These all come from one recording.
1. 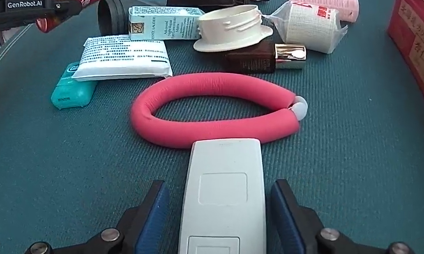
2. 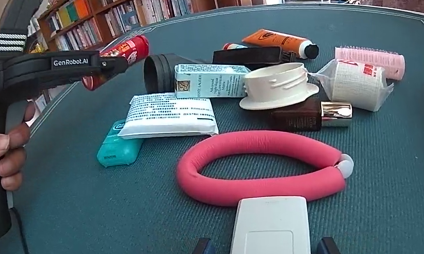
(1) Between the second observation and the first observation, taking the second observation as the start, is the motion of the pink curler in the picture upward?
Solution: yes
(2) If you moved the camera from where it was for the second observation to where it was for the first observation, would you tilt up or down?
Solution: down
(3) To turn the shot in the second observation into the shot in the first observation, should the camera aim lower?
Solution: yes
